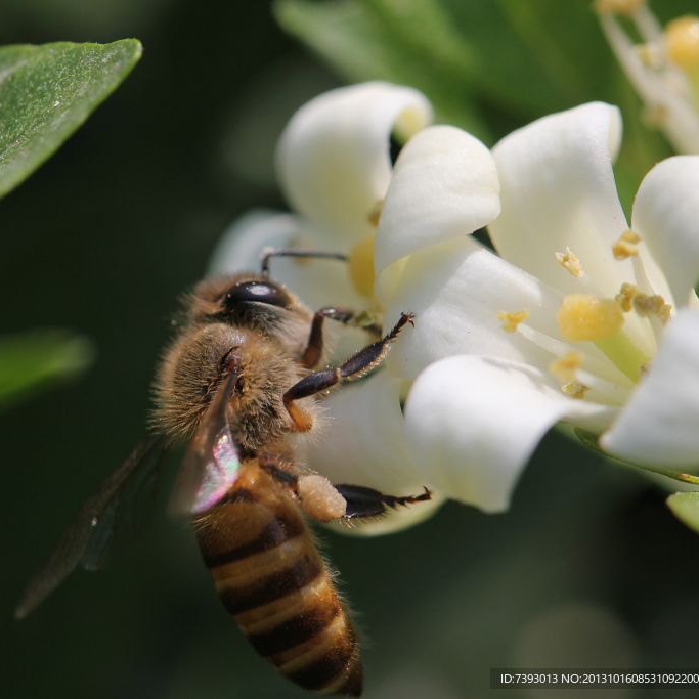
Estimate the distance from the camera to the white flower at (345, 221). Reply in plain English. Maybe 4.9 centimeters.
